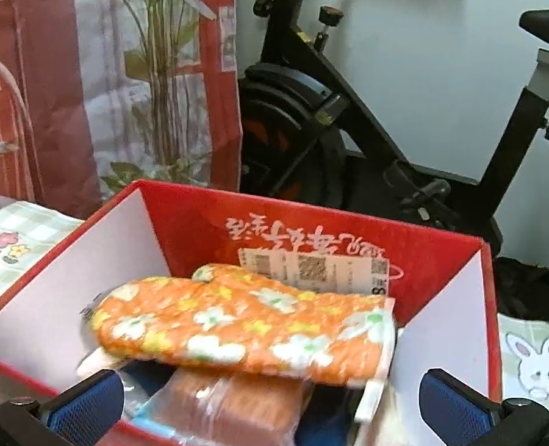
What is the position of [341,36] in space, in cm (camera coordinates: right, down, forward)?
(19.2, -53.7, 122.5)

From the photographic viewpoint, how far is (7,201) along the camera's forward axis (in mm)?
636

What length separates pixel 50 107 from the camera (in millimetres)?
656

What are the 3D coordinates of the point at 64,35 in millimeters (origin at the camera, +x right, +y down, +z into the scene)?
(-331, -307, 628)

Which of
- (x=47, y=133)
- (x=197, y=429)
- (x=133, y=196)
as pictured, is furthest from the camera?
(x=47, y=133)

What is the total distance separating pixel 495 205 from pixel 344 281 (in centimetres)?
67.0

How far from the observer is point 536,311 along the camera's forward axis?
1.020 m

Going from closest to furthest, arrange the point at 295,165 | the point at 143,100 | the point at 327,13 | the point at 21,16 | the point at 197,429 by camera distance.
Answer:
the point at 197,429, the point at 21,16, the point at 143,100, the point at 327,13, the point at 295,165

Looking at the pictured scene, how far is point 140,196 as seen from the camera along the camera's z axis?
40.6 centimetres

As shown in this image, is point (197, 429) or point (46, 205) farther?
point (46, 205)

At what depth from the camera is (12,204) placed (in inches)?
24.86

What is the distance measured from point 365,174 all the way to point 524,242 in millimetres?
530

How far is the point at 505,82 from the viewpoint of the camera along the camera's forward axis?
102.4 cm

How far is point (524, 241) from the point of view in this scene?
1.170 meters

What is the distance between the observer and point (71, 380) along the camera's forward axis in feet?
1.008

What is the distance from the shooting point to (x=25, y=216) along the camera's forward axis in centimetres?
60.1

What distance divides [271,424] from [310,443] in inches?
1.25

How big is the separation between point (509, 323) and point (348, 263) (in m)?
0.217

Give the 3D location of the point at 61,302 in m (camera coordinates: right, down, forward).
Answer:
(-0.159, 0.056, 0.310)

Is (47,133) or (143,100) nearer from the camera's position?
(47,133)

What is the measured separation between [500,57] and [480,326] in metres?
0.995

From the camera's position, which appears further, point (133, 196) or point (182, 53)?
point (182, 53)

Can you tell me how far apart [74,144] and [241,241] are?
0.478m
